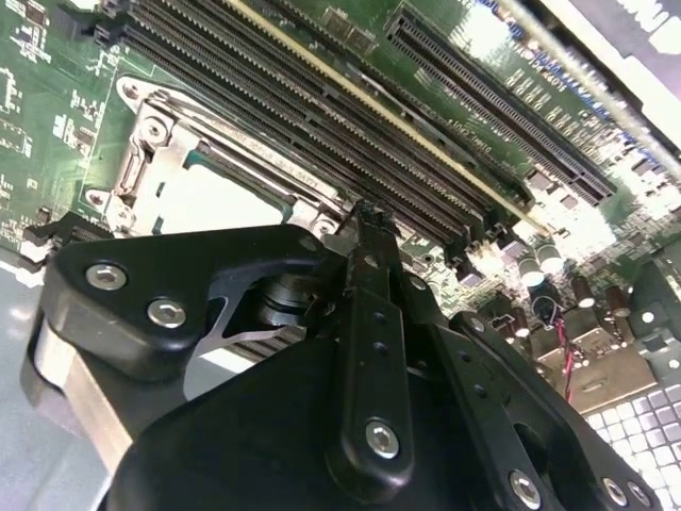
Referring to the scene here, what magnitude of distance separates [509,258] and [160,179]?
0.14m

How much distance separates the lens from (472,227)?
15.6 cm

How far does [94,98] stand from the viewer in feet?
0.47

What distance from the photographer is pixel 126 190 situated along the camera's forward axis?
162mm

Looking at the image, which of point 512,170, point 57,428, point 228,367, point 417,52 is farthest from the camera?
point 228,367

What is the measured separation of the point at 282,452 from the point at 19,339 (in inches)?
7.25

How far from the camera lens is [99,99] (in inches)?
5.70

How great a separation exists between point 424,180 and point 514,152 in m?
0.03

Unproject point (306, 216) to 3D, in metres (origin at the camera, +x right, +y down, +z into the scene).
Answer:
(-0.012, -0.014, 0.161)

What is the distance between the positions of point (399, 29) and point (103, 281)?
0.09m

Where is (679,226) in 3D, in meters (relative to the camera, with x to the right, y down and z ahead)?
(0.124, -0.010, 0.151)

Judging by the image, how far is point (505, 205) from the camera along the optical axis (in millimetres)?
144

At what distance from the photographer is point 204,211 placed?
0.531 ft

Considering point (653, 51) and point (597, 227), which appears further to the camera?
point (597, 227)

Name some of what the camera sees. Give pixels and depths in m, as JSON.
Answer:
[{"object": "cover", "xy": [145, 170], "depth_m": 0.155}, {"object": "cpu", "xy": [217, 197], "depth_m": 0.157}]

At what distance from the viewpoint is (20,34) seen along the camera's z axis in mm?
133

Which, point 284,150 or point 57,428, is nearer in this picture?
point 284,150

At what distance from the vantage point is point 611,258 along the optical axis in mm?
164
